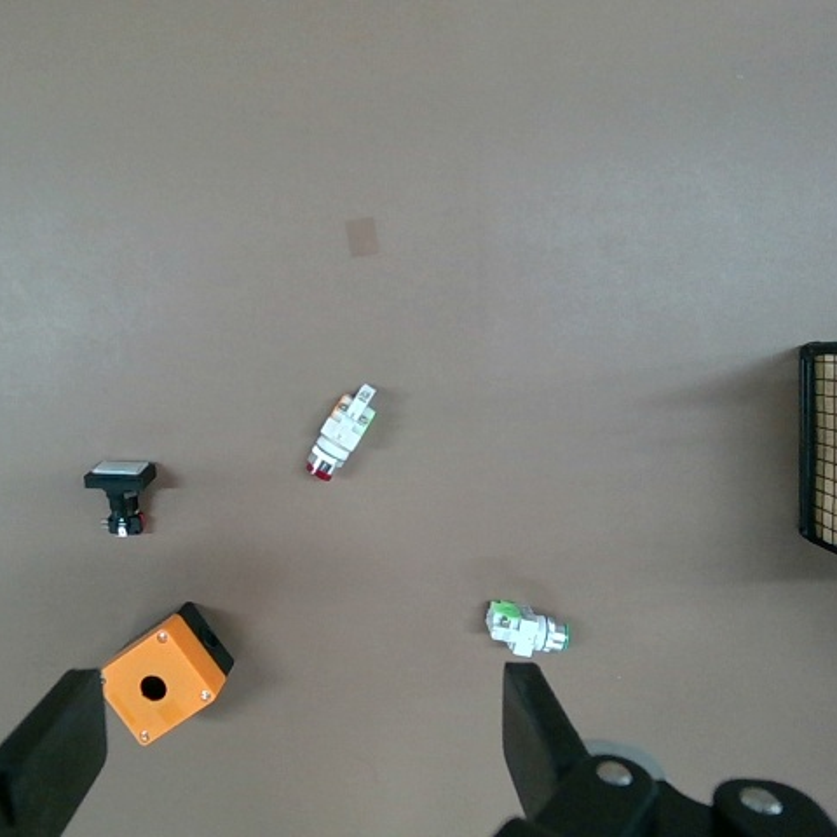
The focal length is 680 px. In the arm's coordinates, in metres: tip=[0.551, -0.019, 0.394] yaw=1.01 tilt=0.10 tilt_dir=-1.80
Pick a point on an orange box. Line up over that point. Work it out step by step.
Orange box: pixel (168, 675)
Going straight down, the gripper lands at: (383, 442)
Offset right in the image ≈ -0.170 m
Offset up in the image ≈ -0.177 m
Image right, in the arm's axes = (cos(yaw), sin(yaw)) = (cos(1.01), sin(1.01)) = (0.532, 0.847)
Image up, in the arm's axes = (-sin(yaw), cos(yaw)) = (-0.847, 0.532)
Move = offset right × image right + offset up × image up = -0.170 × (0.532, 0.847) + (-0.177) × (-0.847, 0.532) = (0.059, -0.238) m
Target = tip + move = (0.551, -0.019) + (0.059, -0.238) = (0.610, -0.257) m
Length of the move = √(0.059² + (-0.238)²) = 0.245 m
Lined up before moving (within 0.02 m)? 0.245 ≥ 0.02, so no
